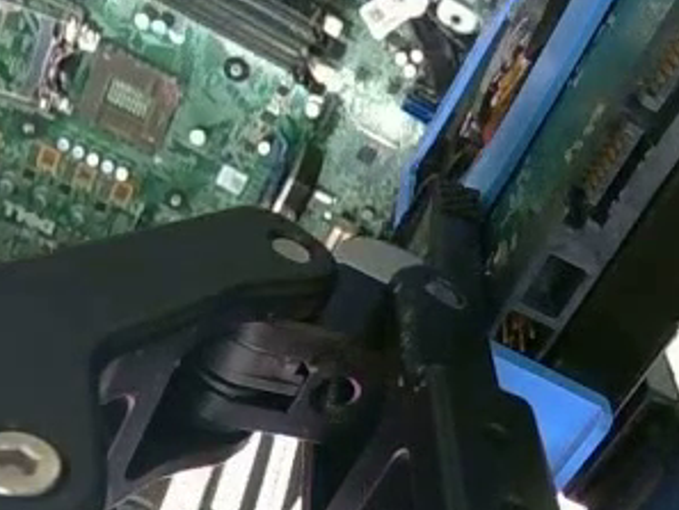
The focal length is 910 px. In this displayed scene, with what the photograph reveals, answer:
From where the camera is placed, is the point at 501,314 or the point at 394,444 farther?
the point at 501,314

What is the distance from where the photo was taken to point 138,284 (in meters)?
0.095

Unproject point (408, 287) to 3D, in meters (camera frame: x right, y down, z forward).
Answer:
(0.009, 0.004, 0.118)

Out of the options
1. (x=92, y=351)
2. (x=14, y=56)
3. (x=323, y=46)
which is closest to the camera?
(x=92, y=351)

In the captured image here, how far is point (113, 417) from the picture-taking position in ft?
0.308

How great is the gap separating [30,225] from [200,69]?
0.125m

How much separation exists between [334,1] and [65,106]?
0.139 metres

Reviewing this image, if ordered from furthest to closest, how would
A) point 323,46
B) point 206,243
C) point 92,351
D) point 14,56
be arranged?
point 14,56 → point 323,46 → point 206,243 → point 92,351

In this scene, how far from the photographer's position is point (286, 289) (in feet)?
0.357

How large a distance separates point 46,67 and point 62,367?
387mm

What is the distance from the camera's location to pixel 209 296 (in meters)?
0.098

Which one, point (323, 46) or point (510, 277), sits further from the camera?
point (323, 46)

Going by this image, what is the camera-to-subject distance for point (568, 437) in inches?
4.72

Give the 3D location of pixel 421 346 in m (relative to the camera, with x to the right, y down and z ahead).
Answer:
(0.010, 0.011, 0.105)

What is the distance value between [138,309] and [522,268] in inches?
2.12

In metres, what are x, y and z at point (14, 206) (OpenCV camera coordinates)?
(-0.160, -0.023, 0.481)

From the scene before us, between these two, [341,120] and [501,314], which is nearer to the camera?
[501,314]

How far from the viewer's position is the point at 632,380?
0.405 feet

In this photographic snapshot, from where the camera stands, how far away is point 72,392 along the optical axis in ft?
0.256

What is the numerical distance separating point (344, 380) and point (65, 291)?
0.133ft

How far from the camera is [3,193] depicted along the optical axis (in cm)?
47.8

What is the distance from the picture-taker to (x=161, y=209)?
1.548 feet

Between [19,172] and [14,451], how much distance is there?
425mm
